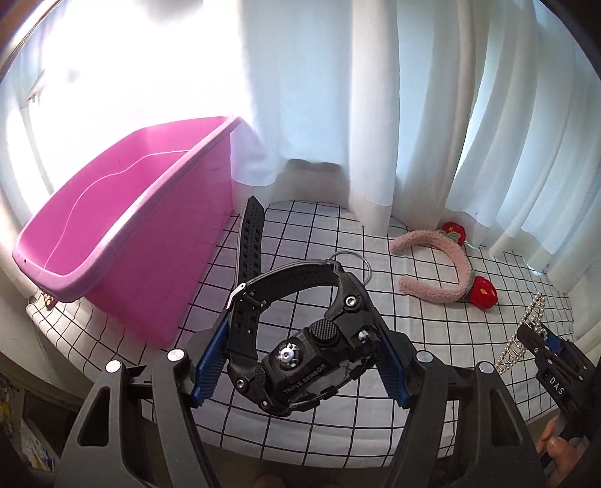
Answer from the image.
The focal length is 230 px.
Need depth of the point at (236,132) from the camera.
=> 32.3 centimetres
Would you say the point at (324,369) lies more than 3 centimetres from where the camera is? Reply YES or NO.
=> YES
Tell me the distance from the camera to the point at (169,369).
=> 6.3 centimetres
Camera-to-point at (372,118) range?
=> 26.5 centimetres
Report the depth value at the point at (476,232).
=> 36.3 centimetres
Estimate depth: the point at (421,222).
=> 38.8 centimetres
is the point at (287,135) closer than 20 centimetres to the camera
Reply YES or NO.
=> NO
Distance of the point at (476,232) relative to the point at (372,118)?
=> 30.9 centimetres
